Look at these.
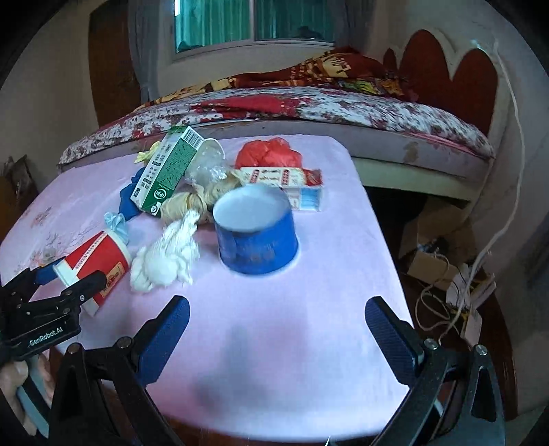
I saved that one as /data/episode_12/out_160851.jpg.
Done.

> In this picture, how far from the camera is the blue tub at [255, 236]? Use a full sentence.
The blue tub at [255, 236] is at a depth of 16.2 cm.
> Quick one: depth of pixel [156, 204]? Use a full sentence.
Pixel [156, 204] sits 25.1 cm from the camera.
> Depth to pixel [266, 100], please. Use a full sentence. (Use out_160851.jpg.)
Relative to the camera, pixel [266, 100] sits at a depth of 51.1 cm.
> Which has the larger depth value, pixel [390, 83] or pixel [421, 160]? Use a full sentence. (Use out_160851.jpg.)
Between pixel [390, 83] and pixel [421, 160], the greater distance from the camera belongs to pixel [390, 83].
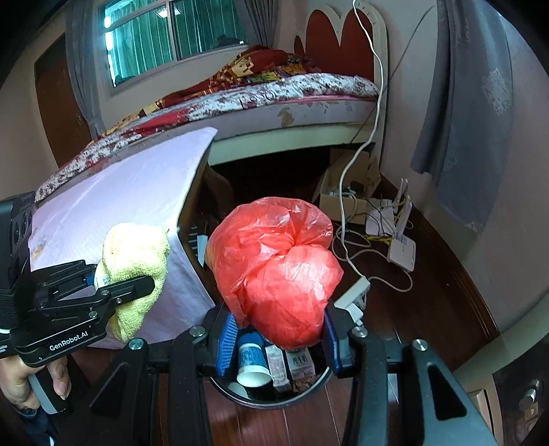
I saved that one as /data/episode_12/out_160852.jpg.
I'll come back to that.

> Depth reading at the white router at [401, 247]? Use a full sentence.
The camera depth at the white router at [401, 247] is 66.9 cm.
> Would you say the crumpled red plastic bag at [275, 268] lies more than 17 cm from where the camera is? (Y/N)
N
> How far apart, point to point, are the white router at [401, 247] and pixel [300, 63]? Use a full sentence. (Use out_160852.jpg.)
Taking depth into account, the white router at [401, 247] and pixel [300, 63] are 138.1 cm apart.
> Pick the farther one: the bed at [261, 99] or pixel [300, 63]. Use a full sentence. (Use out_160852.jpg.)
Of the bed at [261, 99] and pixel [300, 63], the one with the larger depth is pixel [300, 63].
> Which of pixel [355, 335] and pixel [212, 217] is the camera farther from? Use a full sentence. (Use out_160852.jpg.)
Checking pixel [355, 335] against pixel [212, 217], the farther from the camera turns out to be pixel [212, 217].
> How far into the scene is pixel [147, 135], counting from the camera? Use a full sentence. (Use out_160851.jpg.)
The estimated depth of pixel [147, 135] from the camera is 52.5 cm.
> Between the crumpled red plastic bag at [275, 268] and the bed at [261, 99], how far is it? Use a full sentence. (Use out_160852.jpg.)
The distance of the bed at [261, 99] from the crumpled red plastic bag at [275, 268] is about 76.5 cm.
